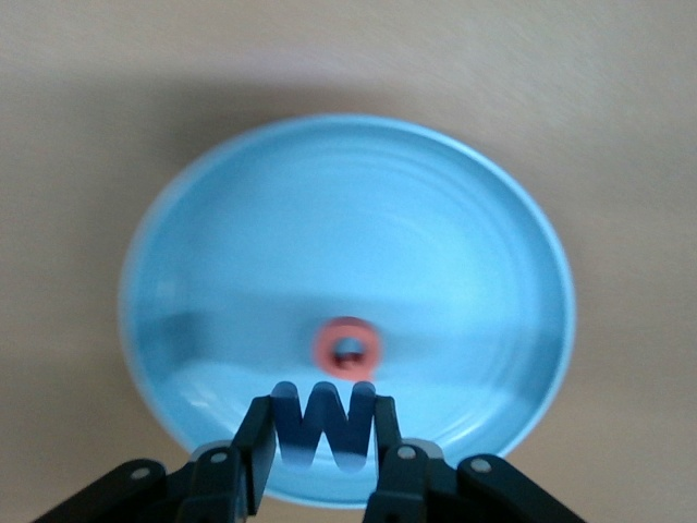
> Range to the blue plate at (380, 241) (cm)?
Close to 19.1 centimetres.
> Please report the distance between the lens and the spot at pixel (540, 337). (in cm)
Looks like 19.4 centimetres.
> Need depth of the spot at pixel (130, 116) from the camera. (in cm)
Maybe 18.0 centimetres.
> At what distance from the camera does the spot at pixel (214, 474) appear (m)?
The camera is 0.107 metres from the spot at pixel (214, 474).
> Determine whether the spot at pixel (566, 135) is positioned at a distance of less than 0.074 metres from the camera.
no
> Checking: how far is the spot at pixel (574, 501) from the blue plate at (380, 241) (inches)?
Around 8.1 inches.
